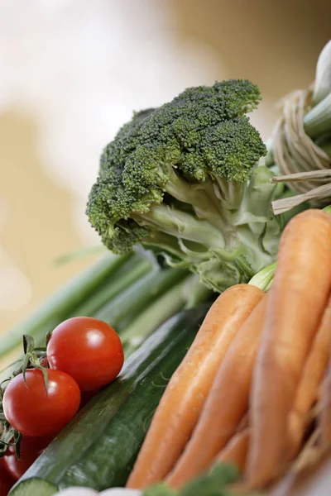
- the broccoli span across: 12 centimeters
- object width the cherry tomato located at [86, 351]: 4 centimeters
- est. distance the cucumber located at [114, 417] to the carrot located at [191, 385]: 5 centimeters
